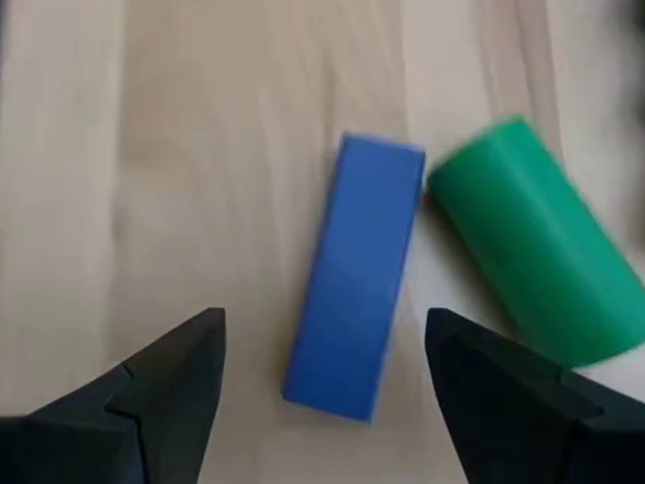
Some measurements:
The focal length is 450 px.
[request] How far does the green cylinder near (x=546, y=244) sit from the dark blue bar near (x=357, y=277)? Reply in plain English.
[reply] Straight-line distance, the dark blue bar near (x=357, y=277) to the green cylinder near (x=546, y=244): 4.7cm.
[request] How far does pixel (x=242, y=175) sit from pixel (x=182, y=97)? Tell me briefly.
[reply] Straight-line distance, pixel (x=182, y=97) to pixel (x=242, y=175): 3.3cm.
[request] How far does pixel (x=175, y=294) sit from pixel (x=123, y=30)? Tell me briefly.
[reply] Straight-line distance, pixel (x=123, y=30) to pixel (x=175, y=294): 9.1cm.
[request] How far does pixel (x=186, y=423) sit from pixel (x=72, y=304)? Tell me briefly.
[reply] Straight-line distance, pixel (x=72, y=304) to pixel (x=186, y=423): 7.9cm.
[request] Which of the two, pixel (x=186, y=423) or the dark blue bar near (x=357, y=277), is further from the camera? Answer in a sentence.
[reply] Comparing how far pixel (x=186, y=423) and the dark blue bar near (x=357, y=277) are from the camera, the farther is the dark blue bar near (x=357, y=277).
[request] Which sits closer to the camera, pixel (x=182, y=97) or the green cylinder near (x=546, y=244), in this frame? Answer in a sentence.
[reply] Between pixel (x=182, y=97) and the green cylinder near (x=546, y=244), the one closer to the camera is the green cylinder near (x=546, y=244).
